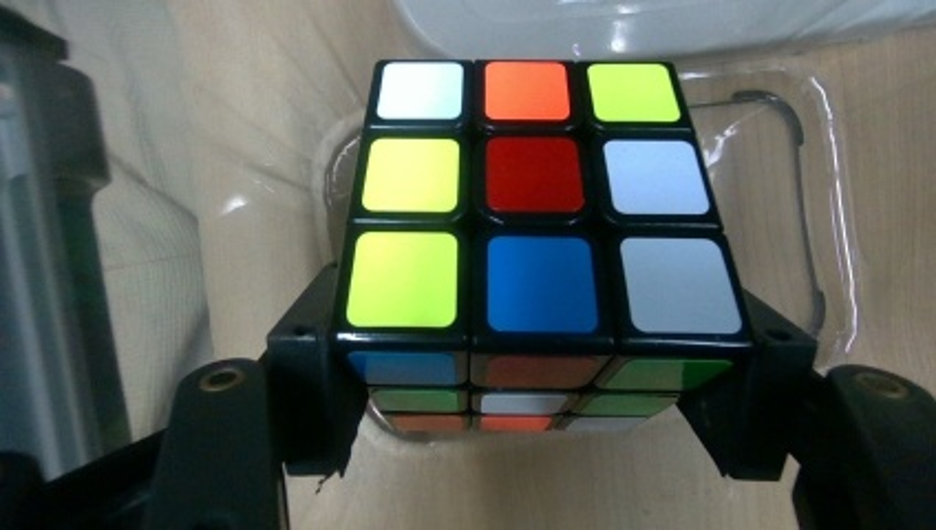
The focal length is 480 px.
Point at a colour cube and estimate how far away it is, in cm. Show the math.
Position in the image: (541, 312)
Endpoints: (345, 245), (727, 245)
Span in the image = 727 − 345 = 382 px
True span ≈ 5.9 cm
Depth = focal length × true span ÷ span in the image = 480 × 5.9 ÷ 382 = 7.4 cm
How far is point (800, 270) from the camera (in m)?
0.187
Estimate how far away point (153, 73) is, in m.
0.187
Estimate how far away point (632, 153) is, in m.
0.082
